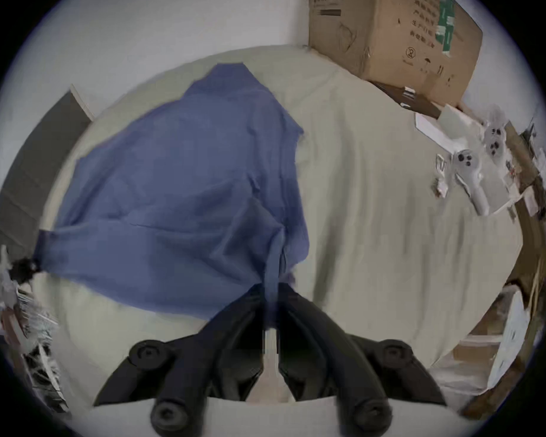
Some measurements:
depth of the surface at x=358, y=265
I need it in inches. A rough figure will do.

I'd estimate 5 inches.

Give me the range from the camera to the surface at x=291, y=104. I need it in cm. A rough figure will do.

Its depth is about 24 centimeters.

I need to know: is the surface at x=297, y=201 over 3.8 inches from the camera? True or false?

True

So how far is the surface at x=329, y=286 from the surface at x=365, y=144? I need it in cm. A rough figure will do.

19 centimeters

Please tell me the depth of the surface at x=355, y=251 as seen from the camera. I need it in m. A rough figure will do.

0.14 meters, roughly.

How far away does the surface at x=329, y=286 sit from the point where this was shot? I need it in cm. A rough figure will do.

About 13 centimeters.

